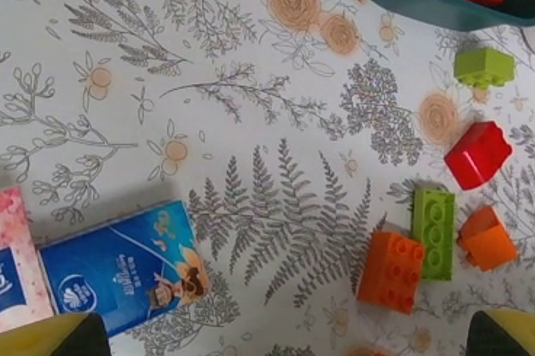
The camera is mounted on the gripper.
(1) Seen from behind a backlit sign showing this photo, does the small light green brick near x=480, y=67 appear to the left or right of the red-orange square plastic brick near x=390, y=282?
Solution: left
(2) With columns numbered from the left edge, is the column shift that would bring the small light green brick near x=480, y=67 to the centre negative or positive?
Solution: negative
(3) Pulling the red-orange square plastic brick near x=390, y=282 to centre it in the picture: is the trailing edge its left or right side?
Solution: right
